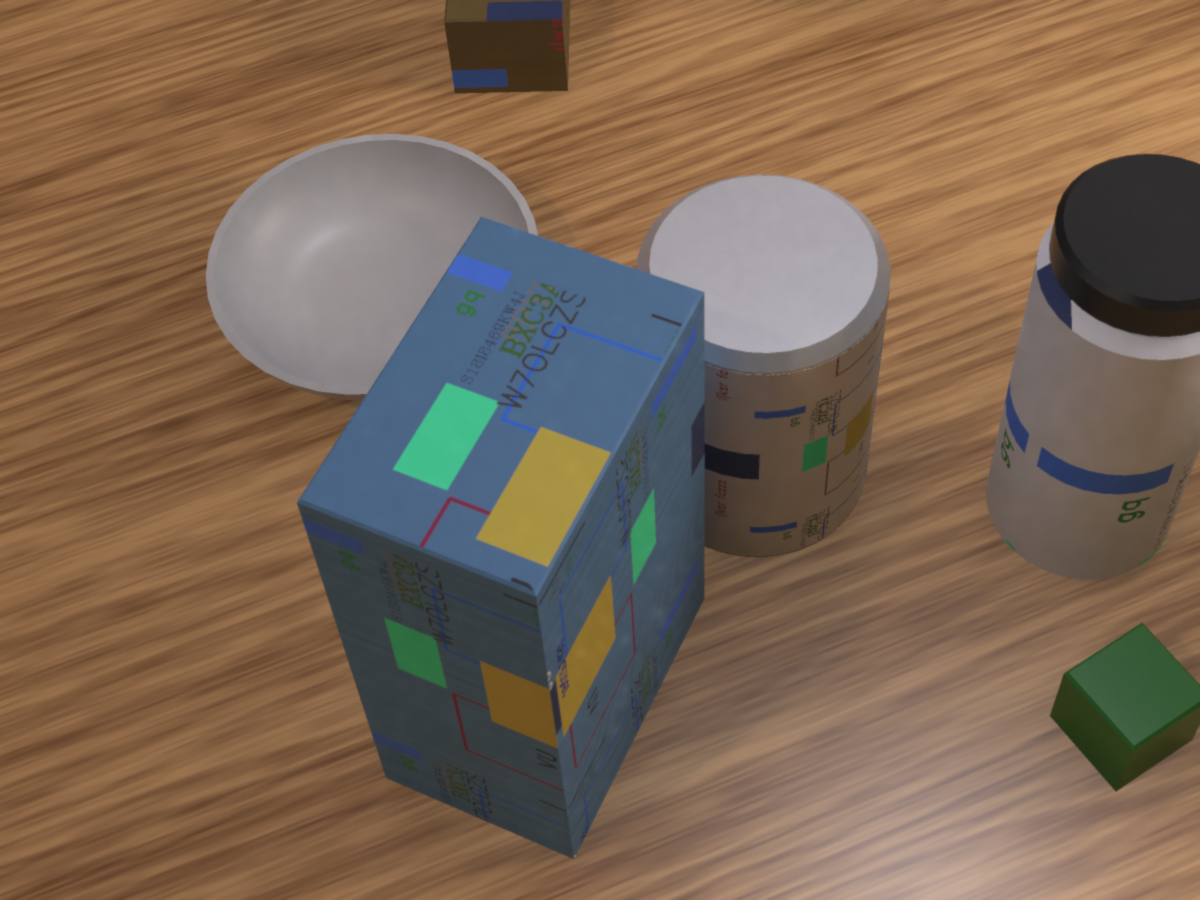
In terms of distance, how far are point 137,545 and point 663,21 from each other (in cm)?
29.8

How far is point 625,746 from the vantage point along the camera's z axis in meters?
0.60

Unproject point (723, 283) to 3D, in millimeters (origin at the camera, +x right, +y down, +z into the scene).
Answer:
(36, -48, 565)

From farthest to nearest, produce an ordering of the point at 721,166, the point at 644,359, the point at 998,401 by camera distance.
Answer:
the point at 721,166 > the point at 998,401 > the point at 644,359

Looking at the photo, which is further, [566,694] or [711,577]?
[711,577]

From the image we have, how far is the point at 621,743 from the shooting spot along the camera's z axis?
59.2cm

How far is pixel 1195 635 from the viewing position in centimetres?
61.8

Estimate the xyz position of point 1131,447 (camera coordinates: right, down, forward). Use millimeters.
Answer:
(152, -1, 562)

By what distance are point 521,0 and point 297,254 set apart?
128 millimetres

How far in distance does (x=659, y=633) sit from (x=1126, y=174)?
189 millimetres

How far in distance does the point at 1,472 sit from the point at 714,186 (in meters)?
0.27

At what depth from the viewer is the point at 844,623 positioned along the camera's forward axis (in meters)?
0.63

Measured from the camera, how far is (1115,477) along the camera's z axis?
1.887 feet

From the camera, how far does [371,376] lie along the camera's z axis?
0.68 meters

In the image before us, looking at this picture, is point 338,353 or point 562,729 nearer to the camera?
point 562,729

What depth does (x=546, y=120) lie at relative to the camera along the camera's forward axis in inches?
29.63

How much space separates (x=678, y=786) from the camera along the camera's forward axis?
23.53 inches
